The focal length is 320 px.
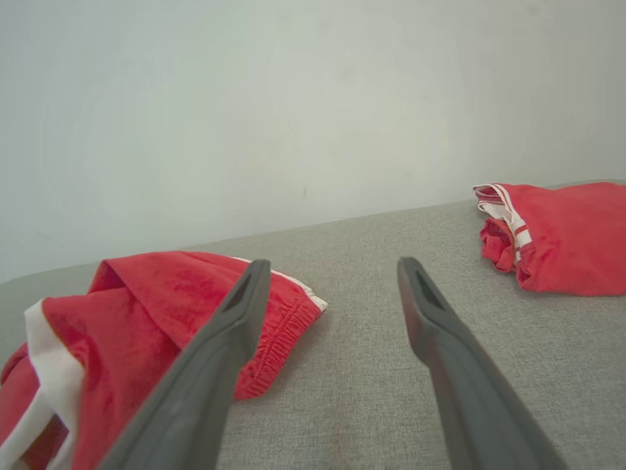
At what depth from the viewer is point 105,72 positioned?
1.837 ft

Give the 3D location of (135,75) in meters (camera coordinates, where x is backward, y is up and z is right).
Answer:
(-0.554, 0.255, -0.282)

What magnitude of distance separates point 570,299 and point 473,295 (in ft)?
0.218

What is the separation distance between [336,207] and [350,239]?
23.7 centimetres

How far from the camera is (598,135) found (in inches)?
18.82

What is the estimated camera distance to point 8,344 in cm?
34.2

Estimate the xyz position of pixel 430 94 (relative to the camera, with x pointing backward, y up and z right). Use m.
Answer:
(-0.498, 0.219, 0.185)

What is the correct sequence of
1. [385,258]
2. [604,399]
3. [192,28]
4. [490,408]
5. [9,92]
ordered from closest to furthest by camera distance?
[490,408], [604,399], [385,258], [192,28], [9,92]

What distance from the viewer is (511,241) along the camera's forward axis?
0.241m

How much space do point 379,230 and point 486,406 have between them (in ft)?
1.063

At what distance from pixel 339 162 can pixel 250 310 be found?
501mm

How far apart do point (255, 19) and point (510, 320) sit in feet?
1.716

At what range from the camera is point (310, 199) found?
23.65 inches

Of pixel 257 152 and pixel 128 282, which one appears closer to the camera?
pixel 128 282

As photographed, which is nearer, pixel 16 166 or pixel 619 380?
pixel 619 380

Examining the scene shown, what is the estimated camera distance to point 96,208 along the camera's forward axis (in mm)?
674

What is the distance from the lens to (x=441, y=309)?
0.273 ft

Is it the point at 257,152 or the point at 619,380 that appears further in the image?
the point at 257,152

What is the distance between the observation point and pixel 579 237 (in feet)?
0.733

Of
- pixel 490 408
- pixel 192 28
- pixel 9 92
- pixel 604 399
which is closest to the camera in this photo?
pixel 490 408

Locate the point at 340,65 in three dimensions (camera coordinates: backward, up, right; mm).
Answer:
(-503, 258, 43)

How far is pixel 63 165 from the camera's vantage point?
0.642 meters

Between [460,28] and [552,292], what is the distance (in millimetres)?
424
